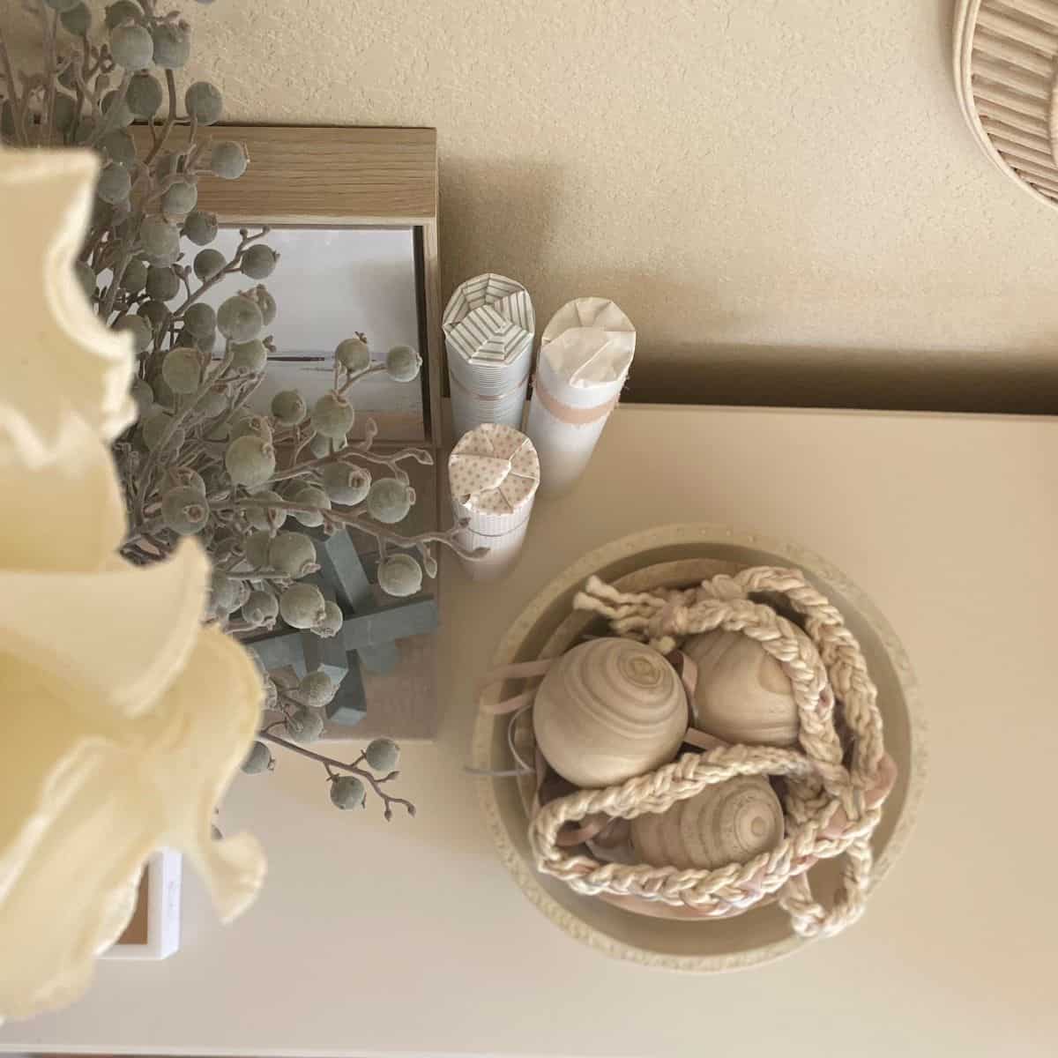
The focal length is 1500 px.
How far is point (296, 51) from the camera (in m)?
0.686
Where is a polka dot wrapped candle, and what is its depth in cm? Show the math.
Location: (493, 494)
Edges: (491, 578), (495, 422)
Size in pixels = √((495 - 491)² + (578 - 422)²) = 156 px
Actual size ≈ 7.6 cm
Distance = focal length · actual size / size in pixels = 1500 · 7.6 / 156 = 73.1 cm
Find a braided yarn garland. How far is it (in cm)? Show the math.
Location: (805, 769)
Edges: (723, 915), (779, 569)
Size in pixels = √((779 - 723)² + (915 - 569)²) = 351 px
Actual size ≈ 17.2 cm
Distance = focal length · actual size / size in pixels = 1500 · 17.2 / 351 = 73.5 cm
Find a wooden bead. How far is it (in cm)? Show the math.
Location: (609, 712)
Edges: (538, 745), (678, 679)
Size in pixels = √((678 - 538)² + (745 - 679)²) = 155 px
Actual size ≈ 7.5 cm
Distance = focal length · actual size / size in pixels = 1500 · 7.5 / 155 = 72.6 cm
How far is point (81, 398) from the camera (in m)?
0.400
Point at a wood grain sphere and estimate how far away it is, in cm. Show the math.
Location: (712, 826)
Edges: (634, 847), (781, 808)
Size in pixels = √((781 - 634)² + (847 - 808)²) = 152 px
Actual size ≈ 7.4 cm
Distance = focal length · actual size / size in pixels = 1500 · 7.4 / 152 = 73.0 cm
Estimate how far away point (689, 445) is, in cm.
88.9
